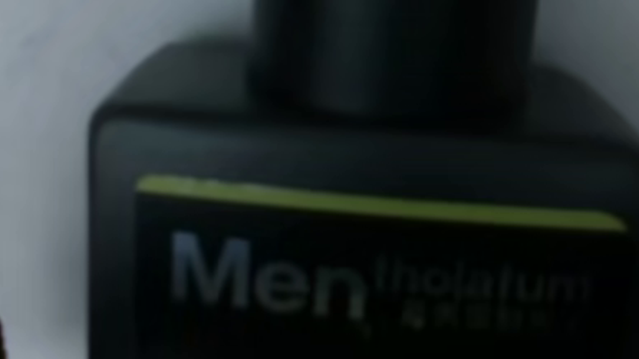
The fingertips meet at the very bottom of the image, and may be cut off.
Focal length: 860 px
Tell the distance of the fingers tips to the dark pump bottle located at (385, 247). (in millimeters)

approximately 26 mm

